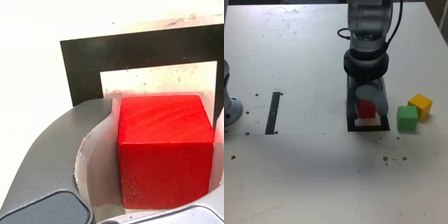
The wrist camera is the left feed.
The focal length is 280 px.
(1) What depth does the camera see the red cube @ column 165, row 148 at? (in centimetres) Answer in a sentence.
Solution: Along the camera's viewing axis, the red cube @ column 165, row 148 is 10.9 cm out.
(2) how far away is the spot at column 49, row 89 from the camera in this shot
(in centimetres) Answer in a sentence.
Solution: The spot at column 49, row 89 appears at a camera distance of 15.6 cm.
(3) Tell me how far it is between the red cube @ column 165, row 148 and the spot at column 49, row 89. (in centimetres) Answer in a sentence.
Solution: Taking depth into account, the red cube @ column 165, row 148 and the spot at column 49, row 89 are 7.7 cm apart.
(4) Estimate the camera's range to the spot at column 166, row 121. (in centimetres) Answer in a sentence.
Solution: The spot at column 166, row 121 sits 12.4 cm from the camera.
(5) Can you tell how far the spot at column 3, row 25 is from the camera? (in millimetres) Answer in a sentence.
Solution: The depth of the spot at column 3, row 25 is 142 mm.
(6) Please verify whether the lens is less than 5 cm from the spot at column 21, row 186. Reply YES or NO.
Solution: NO
